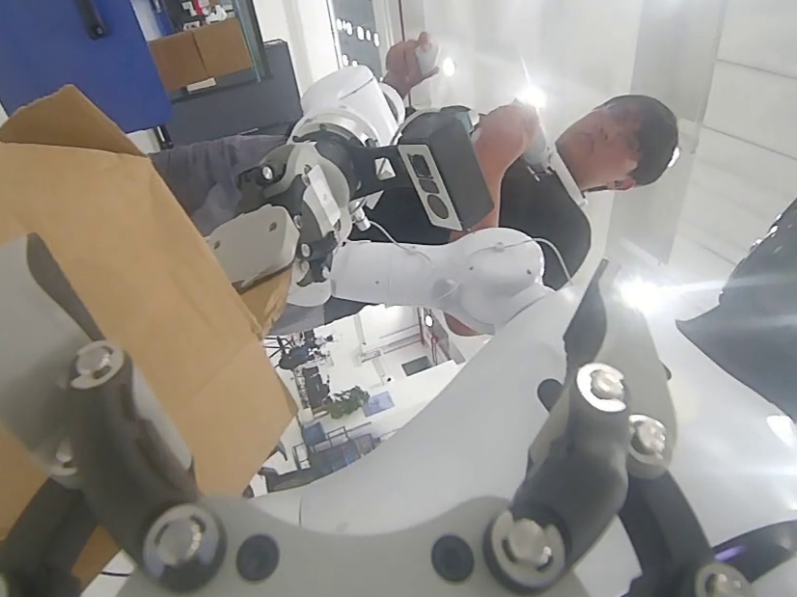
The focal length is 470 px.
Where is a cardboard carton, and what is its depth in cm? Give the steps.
Pixel: (189, 57)
Opposite edges: (193, 28), (207, 79)
Apparent span = √((207 − 193)² + (79 − 28)²) = 53 px
Physical span ≈ 8.6 cm
Distance from the camera = focal length × physical span ÷ apparent span = 470 × 8.6 ÷ 53 = 76.3 cm
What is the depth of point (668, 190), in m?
5.127
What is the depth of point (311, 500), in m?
0.462
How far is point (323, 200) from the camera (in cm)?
30.8
